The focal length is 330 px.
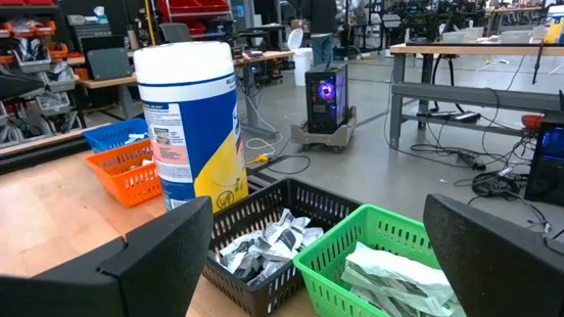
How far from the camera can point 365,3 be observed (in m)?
4.420

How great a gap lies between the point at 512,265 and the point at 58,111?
2.176 metres

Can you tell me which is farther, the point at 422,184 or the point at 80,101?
the point at 422,184

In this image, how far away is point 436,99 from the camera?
1.960 m

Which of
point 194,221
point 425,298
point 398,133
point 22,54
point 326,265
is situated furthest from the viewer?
point 398,133

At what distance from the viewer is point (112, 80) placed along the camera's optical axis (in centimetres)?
196.6

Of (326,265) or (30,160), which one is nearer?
(326,265)

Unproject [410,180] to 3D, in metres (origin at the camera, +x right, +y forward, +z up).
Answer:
(0.879, 2.254, -0.150)

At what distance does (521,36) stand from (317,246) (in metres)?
2.345

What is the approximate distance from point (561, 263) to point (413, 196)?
7.064ft

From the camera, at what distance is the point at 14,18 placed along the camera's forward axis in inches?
63.72

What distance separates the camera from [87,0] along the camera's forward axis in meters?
3.522

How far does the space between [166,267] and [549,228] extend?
7.003 ft

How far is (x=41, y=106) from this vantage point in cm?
174.2

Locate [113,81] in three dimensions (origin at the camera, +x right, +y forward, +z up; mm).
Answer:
(-993, 1943, 456)

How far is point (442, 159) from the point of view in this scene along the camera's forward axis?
251.9 centimetres

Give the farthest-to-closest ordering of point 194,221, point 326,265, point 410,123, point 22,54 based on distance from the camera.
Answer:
point 410,123
point 22,54
point 326,265
point 194,221

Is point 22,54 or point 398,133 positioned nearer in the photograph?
point 22,54

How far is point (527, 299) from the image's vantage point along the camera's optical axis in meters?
0.066

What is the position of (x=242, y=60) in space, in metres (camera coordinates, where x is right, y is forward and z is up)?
(-0.341, 2.853, 0.848)

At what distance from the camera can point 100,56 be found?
1.933 m

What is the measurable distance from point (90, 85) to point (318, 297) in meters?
2.058

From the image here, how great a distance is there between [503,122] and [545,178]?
0.840 meters
